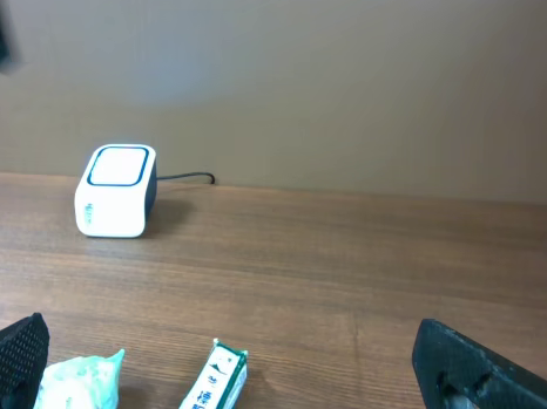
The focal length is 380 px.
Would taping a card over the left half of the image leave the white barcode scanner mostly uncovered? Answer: no
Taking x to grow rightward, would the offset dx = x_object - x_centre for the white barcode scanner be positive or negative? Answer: negative
